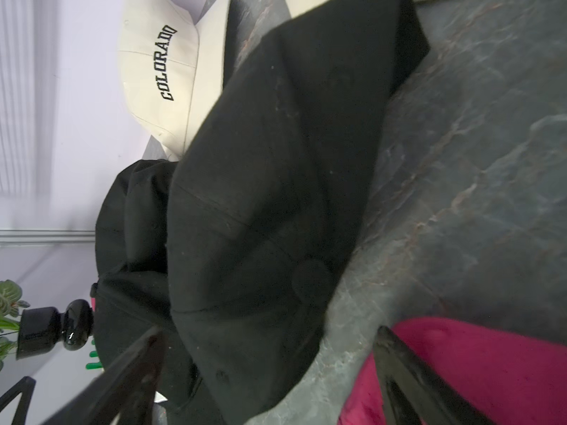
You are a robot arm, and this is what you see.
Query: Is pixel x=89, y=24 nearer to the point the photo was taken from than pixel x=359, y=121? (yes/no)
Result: no
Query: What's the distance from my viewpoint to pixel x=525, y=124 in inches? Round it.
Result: 4
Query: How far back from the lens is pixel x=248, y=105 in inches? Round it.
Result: 4
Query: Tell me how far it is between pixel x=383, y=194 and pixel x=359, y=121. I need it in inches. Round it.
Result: 2
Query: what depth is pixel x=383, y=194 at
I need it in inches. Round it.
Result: 5
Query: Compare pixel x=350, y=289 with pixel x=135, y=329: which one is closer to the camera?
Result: pixel x=350, y=289
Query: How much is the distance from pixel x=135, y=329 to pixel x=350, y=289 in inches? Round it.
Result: 8
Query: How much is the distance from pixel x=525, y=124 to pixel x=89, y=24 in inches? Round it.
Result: 19
